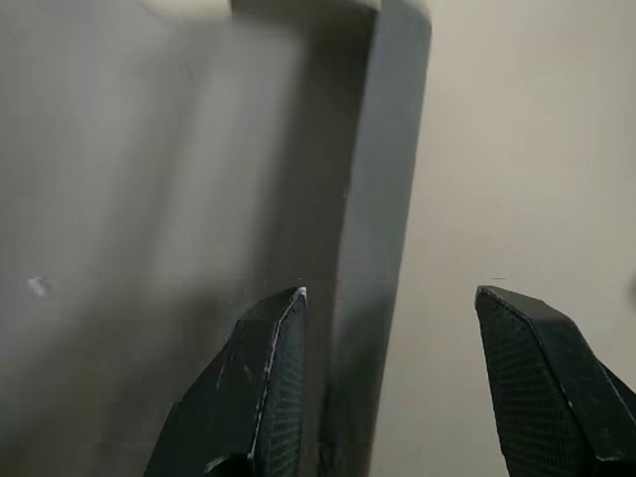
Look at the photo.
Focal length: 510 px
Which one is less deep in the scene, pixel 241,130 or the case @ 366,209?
case @ 366,209

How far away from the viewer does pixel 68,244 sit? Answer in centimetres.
14

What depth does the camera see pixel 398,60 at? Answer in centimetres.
13

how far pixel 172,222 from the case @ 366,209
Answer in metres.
0.06

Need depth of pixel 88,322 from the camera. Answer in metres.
0.13

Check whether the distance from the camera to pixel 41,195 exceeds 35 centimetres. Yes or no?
no

